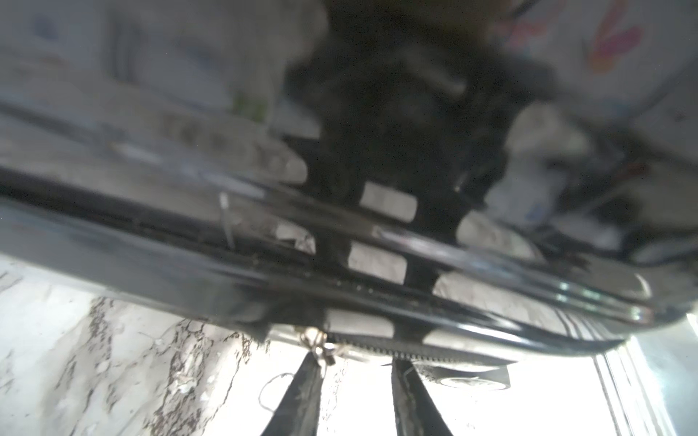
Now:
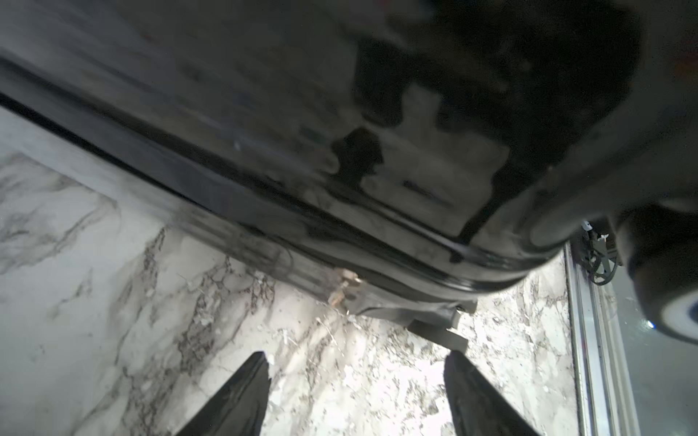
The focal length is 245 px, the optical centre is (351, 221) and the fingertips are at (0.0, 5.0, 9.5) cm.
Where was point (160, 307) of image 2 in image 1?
[120, 383]
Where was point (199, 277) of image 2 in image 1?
[170, 331]
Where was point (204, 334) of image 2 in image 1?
[186, 404]
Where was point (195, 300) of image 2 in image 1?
[169, 363]
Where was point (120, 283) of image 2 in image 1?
[57, 363]
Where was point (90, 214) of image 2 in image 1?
[4, 276]
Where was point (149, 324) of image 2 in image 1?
[105, 411]
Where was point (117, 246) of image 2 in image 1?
[47, 312]
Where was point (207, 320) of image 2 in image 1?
[187, 385]
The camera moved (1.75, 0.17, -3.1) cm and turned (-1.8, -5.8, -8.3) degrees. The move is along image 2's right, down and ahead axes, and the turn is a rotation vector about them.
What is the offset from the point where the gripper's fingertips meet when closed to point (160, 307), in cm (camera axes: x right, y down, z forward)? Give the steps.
Same point in image 1: (120, 383)
Lens distortion: small, but non-square pixels can throw off triangulation
Depth ≈ 18.7 cm
Right of the camera ≈ -14.6 cm
Down from the camera ≈ 6.2 cm
From the fingertips = (right, down, depth) - fingertips = (-14.6, 6.2, 18.7) - (0.0, 5.0, 9.5) = (-14.6, 1.2, 9.2) cm
If I closed now, would that point be between the fingertips? no
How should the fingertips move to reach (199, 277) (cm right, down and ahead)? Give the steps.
Same point in image 1: (170, 331)
Lens distortion: small, but non-square pixels can throw off triangulation
Depth ≈ 20.4 cm
Right of the camera ≈ -12.7 cm
Down from the camera ≈ 4.4 cm
From the fingertips = (right, down, depth) - fingertips = (-12.7, 4.4, 20.4) - (0.0, 5.0, 9.5) = (-12.7, -0.6, 10.9) cm
If I closed now, would that point be between the fingertips? no
